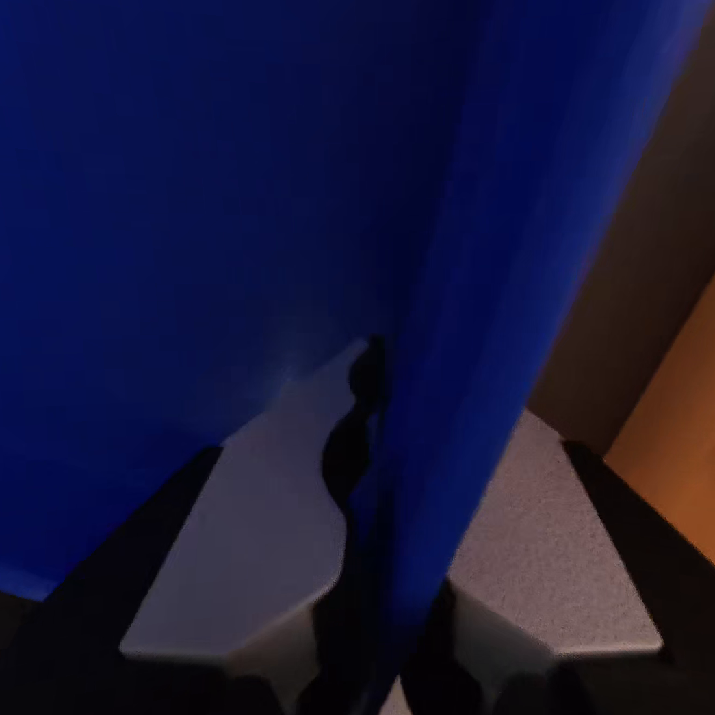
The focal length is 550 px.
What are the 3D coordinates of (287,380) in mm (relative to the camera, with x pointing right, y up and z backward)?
(-21, -8, -180)

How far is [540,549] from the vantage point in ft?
0.24

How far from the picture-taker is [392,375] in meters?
0.14

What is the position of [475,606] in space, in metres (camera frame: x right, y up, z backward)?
(0.015, -0.031, -0.066)

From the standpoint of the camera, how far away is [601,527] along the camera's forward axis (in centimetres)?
7.6

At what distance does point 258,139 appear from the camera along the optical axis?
0.14 meters

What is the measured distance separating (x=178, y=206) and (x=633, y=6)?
0.14 metres

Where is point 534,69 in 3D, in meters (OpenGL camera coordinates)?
(0.018, 0.028, -0.055)

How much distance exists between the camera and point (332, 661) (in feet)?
0.25

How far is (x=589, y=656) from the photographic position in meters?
0.06

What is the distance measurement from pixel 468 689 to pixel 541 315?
6.5cm

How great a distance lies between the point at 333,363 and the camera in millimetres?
120

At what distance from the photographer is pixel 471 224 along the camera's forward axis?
73 mm

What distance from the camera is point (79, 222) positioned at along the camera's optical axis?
165mm
